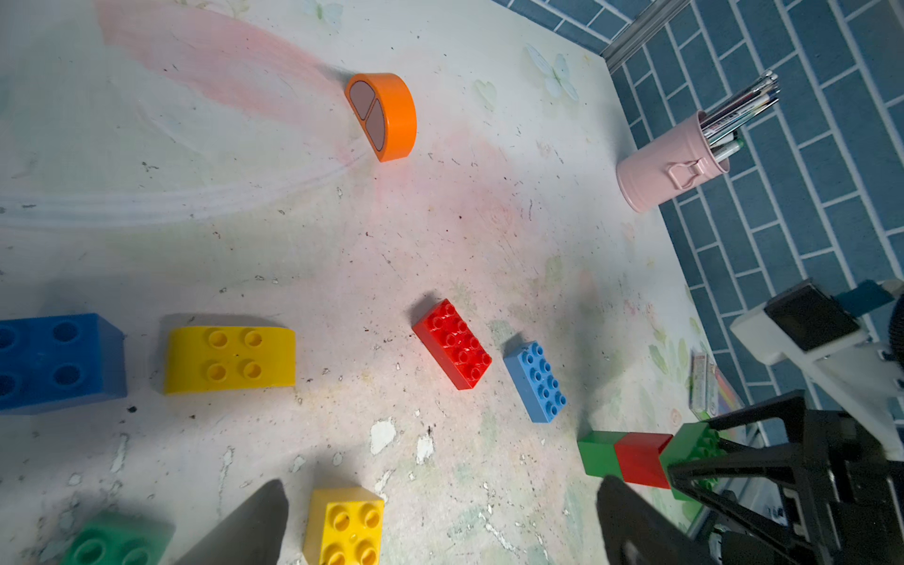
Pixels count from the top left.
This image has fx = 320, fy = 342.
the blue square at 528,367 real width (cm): 3.6
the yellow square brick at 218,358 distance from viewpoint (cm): 16.7
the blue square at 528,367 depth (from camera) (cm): 28.7
